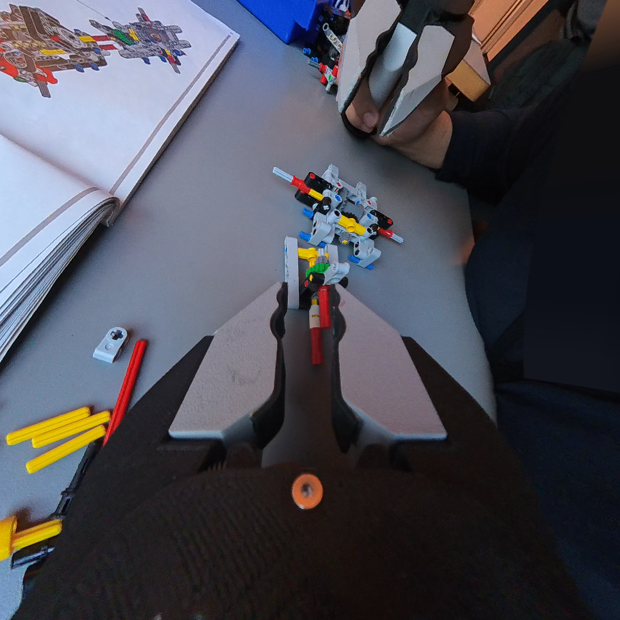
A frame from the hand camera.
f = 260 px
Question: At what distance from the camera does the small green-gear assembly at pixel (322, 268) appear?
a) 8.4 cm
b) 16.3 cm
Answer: b)

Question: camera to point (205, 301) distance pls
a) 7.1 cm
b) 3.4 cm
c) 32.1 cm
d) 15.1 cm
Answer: d)

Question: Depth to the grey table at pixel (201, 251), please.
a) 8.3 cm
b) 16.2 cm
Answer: b)

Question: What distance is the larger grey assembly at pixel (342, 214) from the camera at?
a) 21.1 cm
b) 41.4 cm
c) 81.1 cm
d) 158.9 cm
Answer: a)

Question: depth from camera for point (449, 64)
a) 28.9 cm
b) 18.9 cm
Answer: b)

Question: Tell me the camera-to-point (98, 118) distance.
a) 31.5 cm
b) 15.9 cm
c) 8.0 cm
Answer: b)

